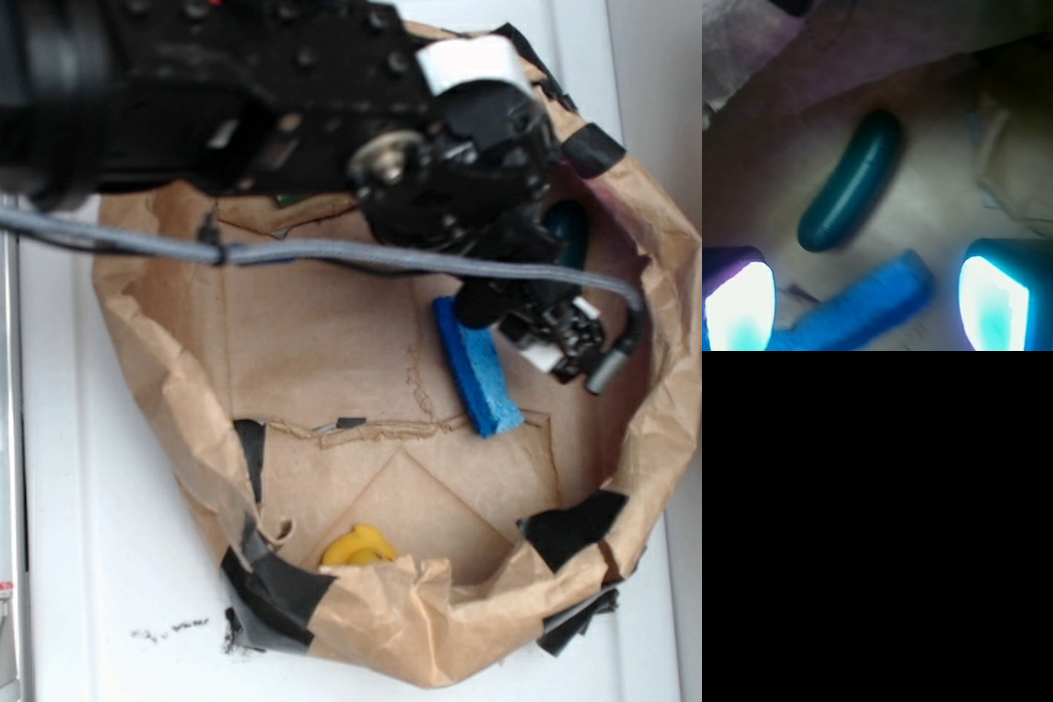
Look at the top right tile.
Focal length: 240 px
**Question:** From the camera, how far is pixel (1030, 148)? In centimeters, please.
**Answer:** Approximately 11.1 cm.

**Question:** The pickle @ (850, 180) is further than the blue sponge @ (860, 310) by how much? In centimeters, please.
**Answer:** Approximately 2.1 cm.

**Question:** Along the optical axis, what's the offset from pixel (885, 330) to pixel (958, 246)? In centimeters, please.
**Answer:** Approximately 2.2 cm.

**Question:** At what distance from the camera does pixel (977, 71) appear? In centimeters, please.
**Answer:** Approximately 12.2 cm.

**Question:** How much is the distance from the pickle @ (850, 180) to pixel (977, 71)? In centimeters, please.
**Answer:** Approximately 8.4 cm.

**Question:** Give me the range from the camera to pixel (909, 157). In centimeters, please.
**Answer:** Approximately 12.3 cm.

